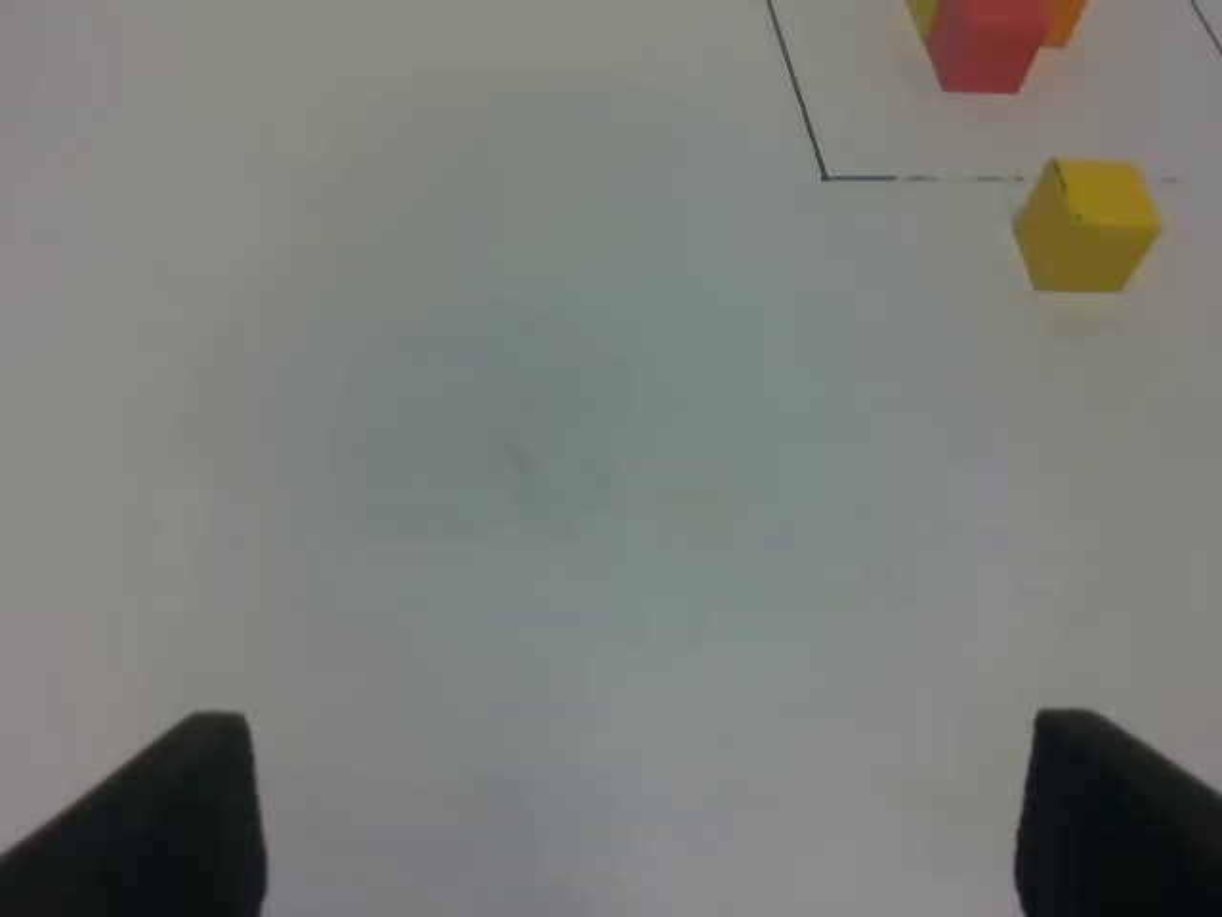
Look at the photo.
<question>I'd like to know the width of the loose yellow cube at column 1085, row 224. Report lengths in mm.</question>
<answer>61</answer>
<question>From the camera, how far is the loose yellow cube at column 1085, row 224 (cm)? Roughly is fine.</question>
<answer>47</answer>
